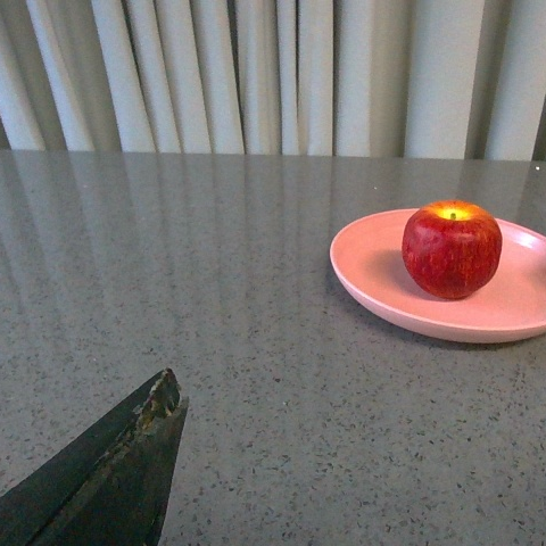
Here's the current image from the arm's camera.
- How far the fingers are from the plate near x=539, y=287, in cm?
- 30.1 centimeters
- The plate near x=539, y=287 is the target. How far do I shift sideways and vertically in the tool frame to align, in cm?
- 16.4 centimeters to the right, 11.3 centimeters down
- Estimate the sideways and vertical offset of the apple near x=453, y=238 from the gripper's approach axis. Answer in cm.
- 8.1 centimeters to the right, 6.0 centimeters down
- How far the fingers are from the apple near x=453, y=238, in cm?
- 22.6 centimeters
